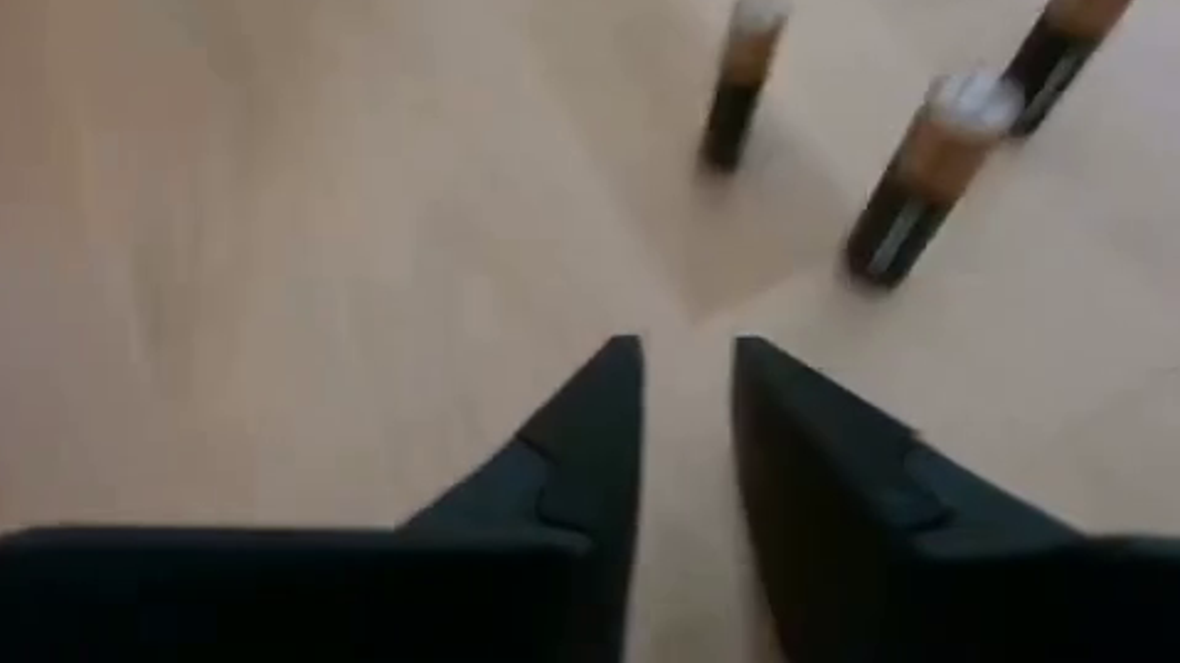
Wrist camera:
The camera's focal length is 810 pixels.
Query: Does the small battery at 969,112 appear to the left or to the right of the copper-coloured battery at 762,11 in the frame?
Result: Right.
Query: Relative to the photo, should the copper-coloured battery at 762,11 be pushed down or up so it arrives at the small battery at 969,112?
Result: Down.
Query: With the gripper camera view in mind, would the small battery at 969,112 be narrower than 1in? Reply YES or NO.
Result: YES.
